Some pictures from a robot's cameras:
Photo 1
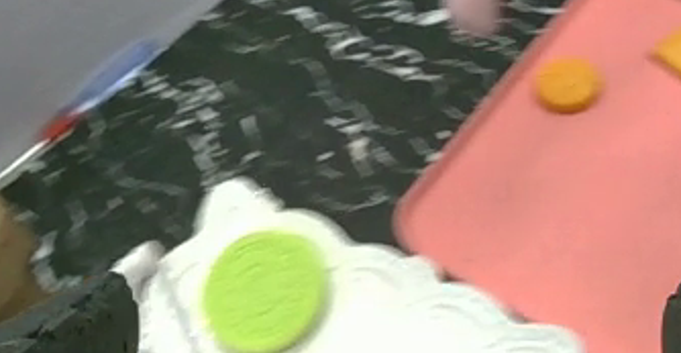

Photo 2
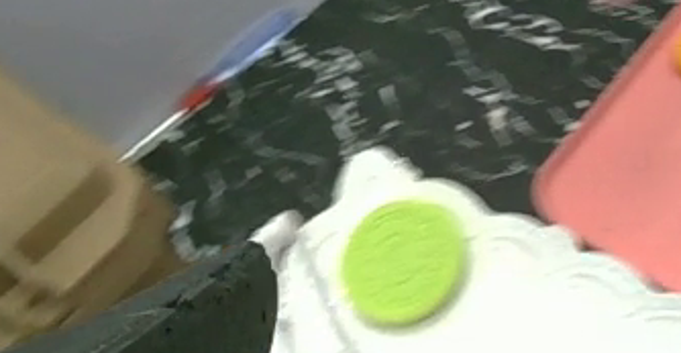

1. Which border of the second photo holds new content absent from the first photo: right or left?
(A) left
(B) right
A
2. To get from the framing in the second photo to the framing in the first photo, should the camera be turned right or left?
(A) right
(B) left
A
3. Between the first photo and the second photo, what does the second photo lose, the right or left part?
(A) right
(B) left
A
